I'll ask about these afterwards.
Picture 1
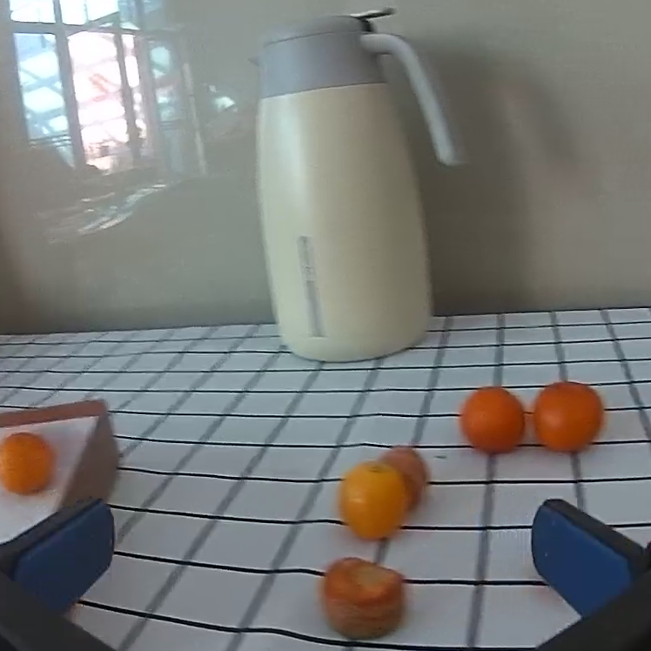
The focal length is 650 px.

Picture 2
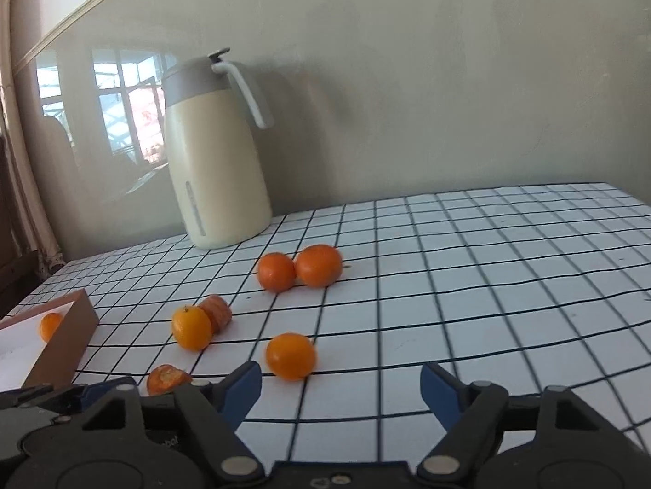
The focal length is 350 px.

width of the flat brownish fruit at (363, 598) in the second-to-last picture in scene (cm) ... 3
